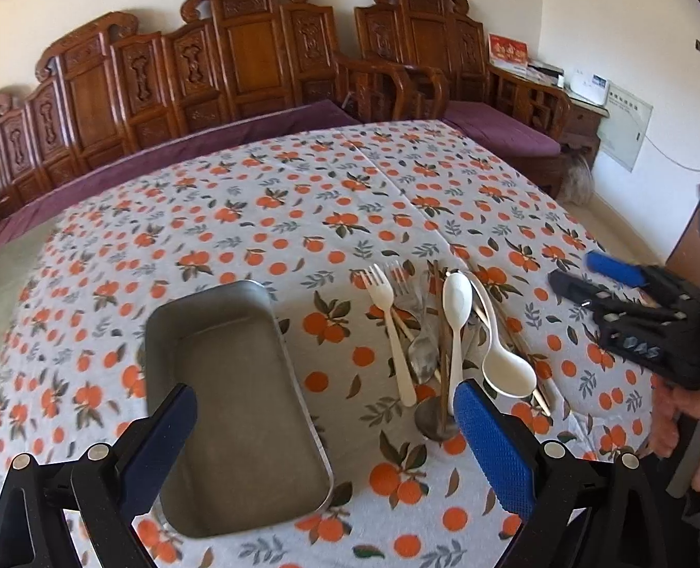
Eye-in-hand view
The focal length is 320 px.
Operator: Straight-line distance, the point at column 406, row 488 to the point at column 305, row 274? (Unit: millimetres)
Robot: 247 mm
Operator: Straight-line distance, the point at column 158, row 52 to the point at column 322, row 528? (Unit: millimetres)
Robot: 1470 mm
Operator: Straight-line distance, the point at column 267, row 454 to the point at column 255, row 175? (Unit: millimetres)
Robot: 463 mm
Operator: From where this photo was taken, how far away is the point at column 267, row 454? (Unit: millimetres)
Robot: 224 mm
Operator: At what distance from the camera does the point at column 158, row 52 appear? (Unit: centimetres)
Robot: 82.7 cm
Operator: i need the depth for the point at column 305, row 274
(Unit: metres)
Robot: 0.360 m
